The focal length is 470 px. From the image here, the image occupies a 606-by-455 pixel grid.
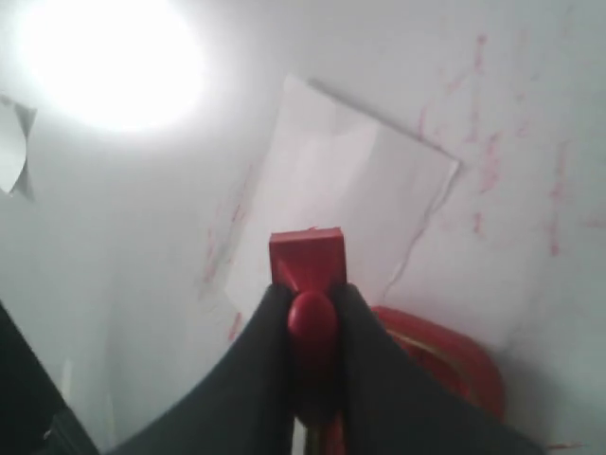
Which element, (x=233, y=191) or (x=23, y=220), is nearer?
(x=233, y=191)

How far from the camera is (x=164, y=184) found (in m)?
0.351

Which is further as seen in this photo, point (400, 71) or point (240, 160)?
point (240, 160)

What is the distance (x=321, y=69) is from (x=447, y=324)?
133mm

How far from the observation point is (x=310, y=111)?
0.239m

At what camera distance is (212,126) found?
0.301 meters

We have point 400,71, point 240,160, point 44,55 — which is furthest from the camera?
point 44,55

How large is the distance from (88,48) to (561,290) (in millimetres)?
441

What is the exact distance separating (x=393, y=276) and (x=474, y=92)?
83 millimetres

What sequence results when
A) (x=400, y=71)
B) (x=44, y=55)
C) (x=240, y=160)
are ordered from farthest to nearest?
(x=44, y=55) > (x=240, y=160) > (x=400, y=71)

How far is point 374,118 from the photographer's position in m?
0.211

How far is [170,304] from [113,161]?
0.146 meters

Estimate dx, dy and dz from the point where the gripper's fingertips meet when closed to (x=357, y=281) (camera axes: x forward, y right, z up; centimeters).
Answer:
(9.9, 2.4, -0.1)

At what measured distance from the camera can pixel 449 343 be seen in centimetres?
18.0

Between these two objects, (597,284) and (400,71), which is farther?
(400,71)

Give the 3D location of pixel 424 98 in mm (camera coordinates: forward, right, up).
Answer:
(194, 51, 45)

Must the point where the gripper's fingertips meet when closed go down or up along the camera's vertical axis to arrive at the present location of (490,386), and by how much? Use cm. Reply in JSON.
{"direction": "down", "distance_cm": 3.2}

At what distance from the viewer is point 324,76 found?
9.13 inches

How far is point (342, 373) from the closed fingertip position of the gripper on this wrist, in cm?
2.5

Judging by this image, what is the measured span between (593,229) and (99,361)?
1.491ft

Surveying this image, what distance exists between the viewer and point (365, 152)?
21.4 cm

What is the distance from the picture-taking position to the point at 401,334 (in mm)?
188

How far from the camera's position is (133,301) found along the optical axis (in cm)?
40.8

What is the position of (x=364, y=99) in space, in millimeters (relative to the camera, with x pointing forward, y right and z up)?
(215, 29, 49)

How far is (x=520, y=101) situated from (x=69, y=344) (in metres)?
0.520

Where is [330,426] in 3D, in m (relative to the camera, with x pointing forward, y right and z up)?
(0.109, 0.007, -0.051)

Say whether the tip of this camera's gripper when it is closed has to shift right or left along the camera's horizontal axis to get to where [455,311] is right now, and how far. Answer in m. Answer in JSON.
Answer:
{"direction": "right", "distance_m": 0.060}
